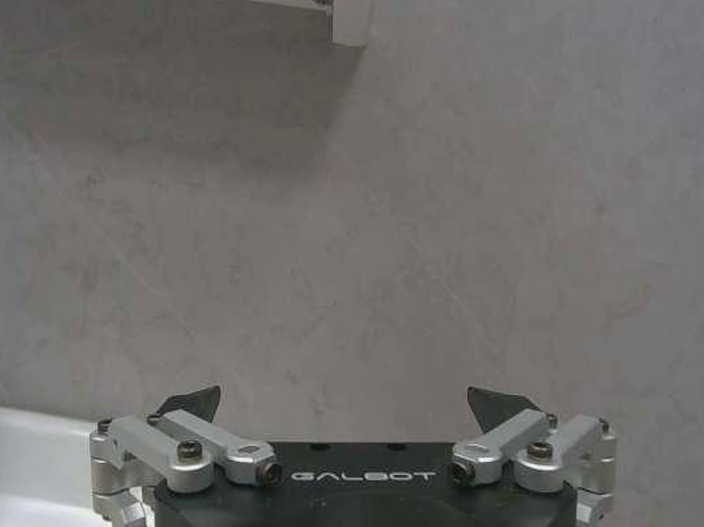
Where along the depth axis is the spot at pixel (575,144), counting from the camera (centimetres)? ~42.3 centimeters
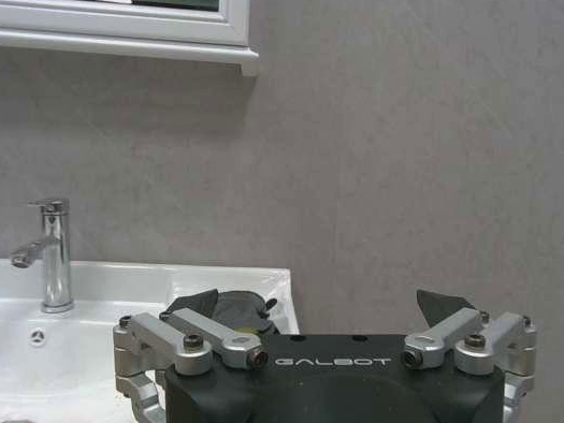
Where along the depth axis is the spot at pixel (194,235), counting from the camera (centimetres)? ~81.4 centimeters
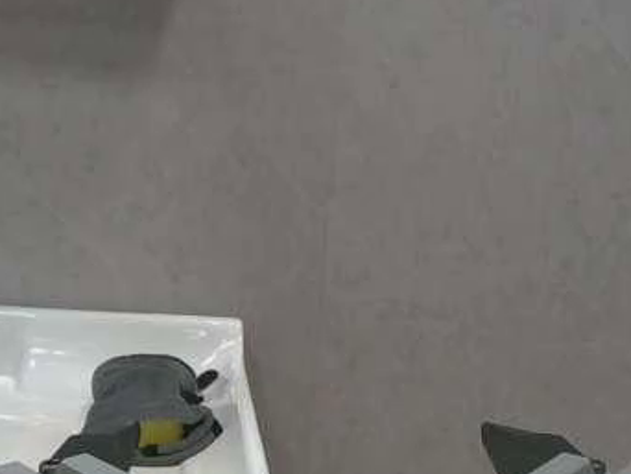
Where along the depth axis is the spot at pixel (595,266), counting from the camera (centimetres)? ~83.9 centimeters
